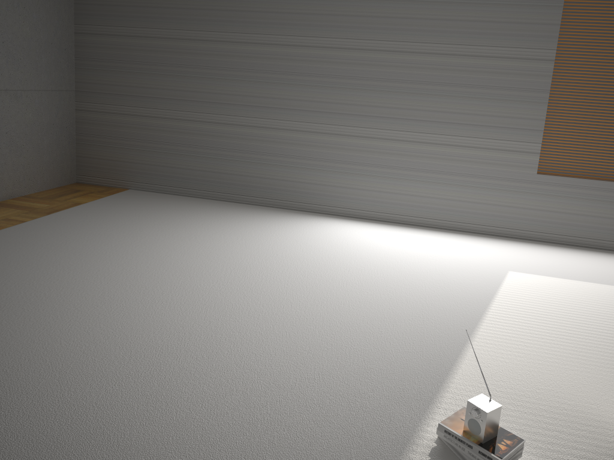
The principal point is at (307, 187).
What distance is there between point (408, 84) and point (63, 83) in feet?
12.5

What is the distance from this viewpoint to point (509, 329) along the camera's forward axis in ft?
10.5

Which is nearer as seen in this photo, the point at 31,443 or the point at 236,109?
the point at 31,443

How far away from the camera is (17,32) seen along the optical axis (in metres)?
5.21

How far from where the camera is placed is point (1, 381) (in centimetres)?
230

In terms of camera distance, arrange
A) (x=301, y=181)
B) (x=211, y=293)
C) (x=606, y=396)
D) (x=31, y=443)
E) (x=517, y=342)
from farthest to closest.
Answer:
(x=301, y=181) > (x=211, y=293) > (x=517, y=342) > (x=606, y=396) > (x=31, y=443)

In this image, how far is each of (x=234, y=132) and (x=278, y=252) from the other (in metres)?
1.93

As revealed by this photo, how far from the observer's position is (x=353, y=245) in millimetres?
4638

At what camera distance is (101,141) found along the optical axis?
6178 mm

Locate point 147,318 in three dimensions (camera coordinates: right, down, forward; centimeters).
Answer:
(-90, 74, 299)

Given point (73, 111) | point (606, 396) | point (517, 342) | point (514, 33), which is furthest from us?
point (73, 111)

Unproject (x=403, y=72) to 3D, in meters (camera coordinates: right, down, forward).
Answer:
(0.95, -1.14, 5.24)

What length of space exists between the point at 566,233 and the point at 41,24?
5718 millimetres

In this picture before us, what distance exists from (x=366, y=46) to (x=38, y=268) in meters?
3.53

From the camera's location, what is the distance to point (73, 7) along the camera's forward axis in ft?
19.6

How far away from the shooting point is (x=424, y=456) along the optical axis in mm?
2025

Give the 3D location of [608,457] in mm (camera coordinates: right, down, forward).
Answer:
(1195, 1069, 2099)

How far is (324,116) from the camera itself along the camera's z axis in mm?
5506

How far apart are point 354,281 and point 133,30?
3887mm

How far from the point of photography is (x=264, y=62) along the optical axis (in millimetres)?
5559

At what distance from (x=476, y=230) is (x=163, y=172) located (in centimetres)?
348

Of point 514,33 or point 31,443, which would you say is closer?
point 31,443

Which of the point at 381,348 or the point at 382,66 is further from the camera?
the point at 382,66
